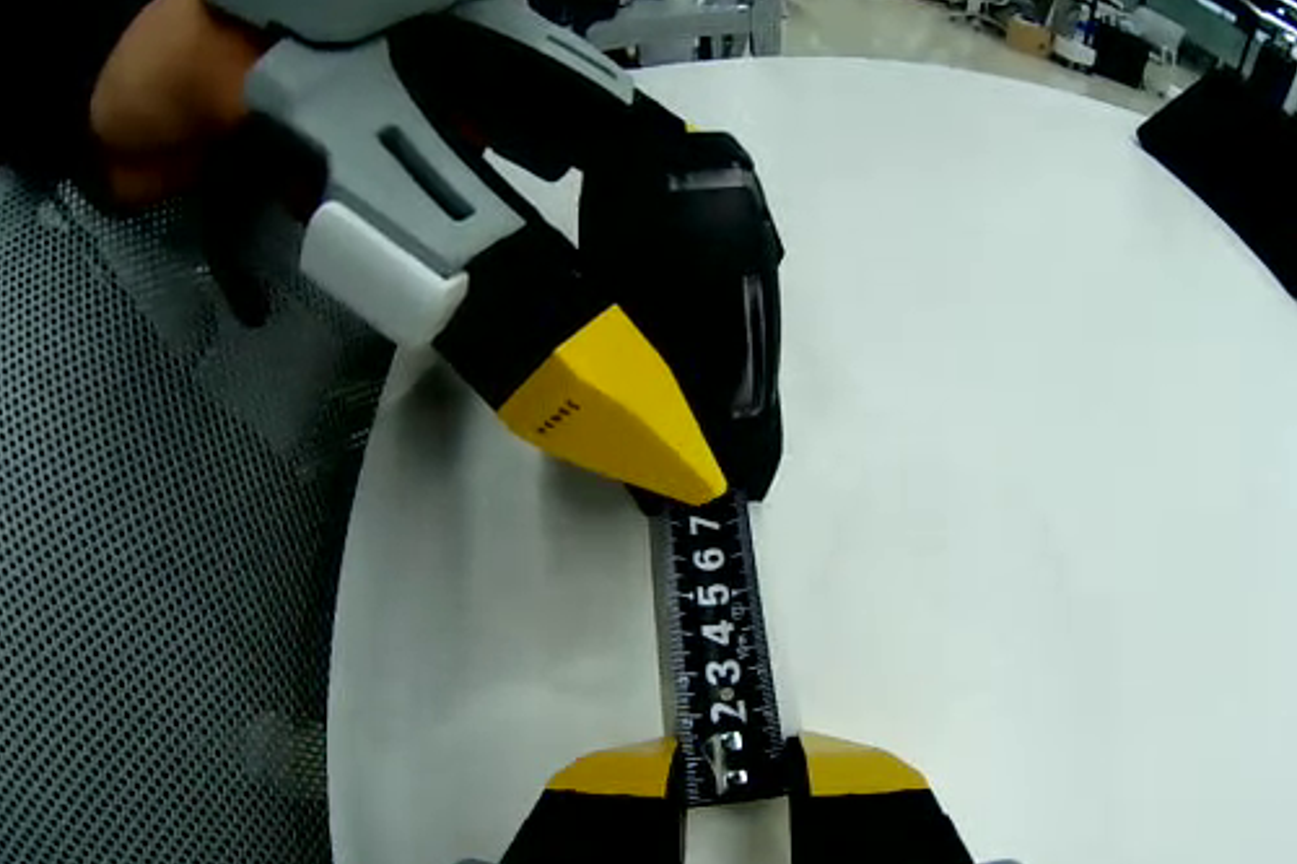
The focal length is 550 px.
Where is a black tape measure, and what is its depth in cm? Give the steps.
Pixel: (714, 647)
Edges: (662, 659), (767, 643)
Apparent size = sqrt((767 - 662)^2 + (659 - 643)^2) = 106 px
Real size: about 2.5 cm
Distance = focal length * real size / apparent size = 550 * 2.5 / 106 = 13.0 cm
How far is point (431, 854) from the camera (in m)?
0.108
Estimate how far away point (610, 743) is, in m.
0.126
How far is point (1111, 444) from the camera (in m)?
0.165
